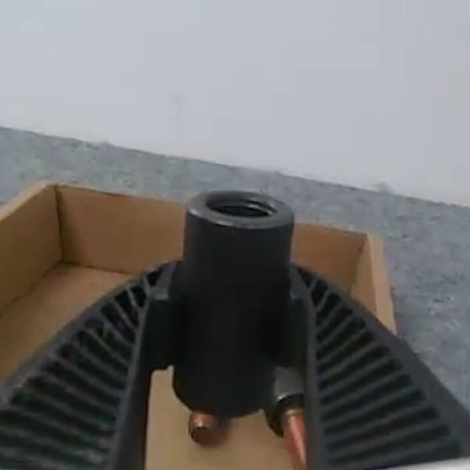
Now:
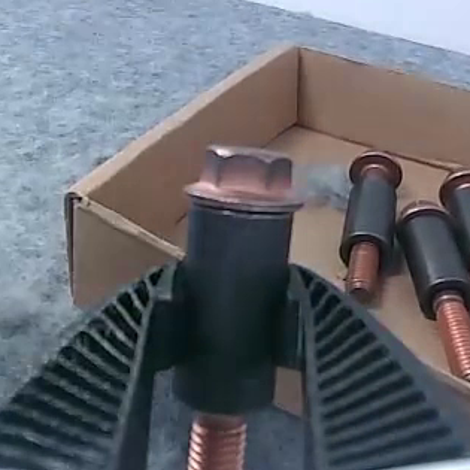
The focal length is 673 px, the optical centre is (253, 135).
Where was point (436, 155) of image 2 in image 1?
hidden
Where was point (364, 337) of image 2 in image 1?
on the gripper
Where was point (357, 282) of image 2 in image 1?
hidden
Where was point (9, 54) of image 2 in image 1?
out of view
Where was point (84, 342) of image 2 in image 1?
on the gripper
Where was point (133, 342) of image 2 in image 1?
on the gripper
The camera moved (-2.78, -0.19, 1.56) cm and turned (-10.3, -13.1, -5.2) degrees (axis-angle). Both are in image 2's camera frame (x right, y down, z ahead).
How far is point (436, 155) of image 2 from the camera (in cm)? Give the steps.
In image 1: hidden, so can't triangulate
Depth by eye ≈ 29.6 cm
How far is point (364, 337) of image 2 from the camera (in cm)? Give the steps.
In image 1: it moves with the camera, so can't triangulate
Depth by eye ≈ 10.0 cm
